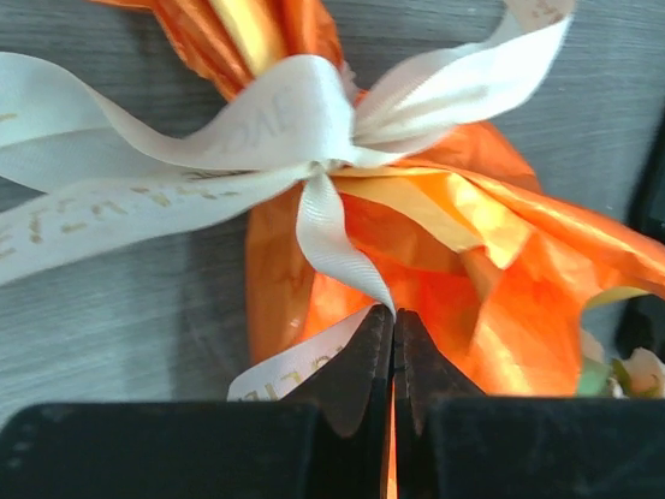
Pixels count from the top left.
- How far is the point at [125, 30] from me, looking through this camera, in inches? Answer in a sentence.
- The distance from the camera to the point at [125, 30] is 6.3 inches.
- What's the camera's distance to the point at [361, 132], in inches? Answer in a sentence.
- The camera sees the point at [361, 132] at a depth of 5.5 inches.
- How much distance separates the camera from the point at [271, 132], in inches? Answer in a sentence.
- The point at [271, 132] appears at a camera distance of 5.0 inches.
